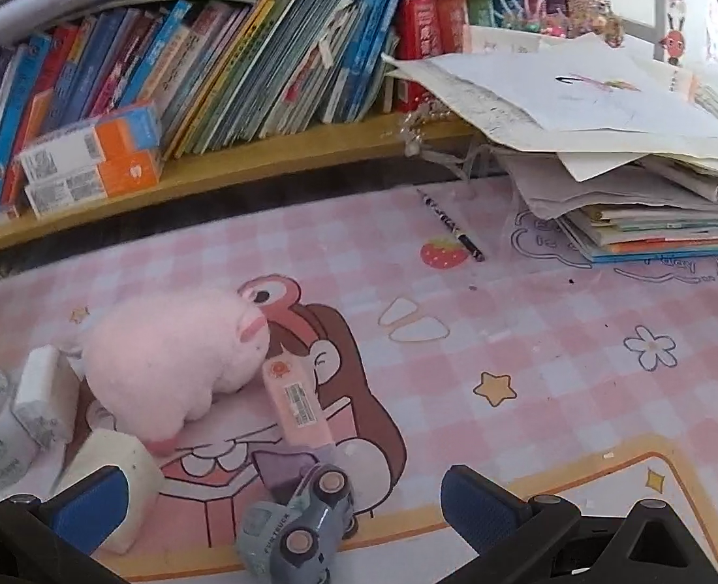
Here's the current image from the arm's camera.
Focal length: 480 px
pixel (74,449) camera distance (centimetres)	25.9
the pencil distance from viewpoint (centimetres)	42.1
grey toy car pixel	(299,534)
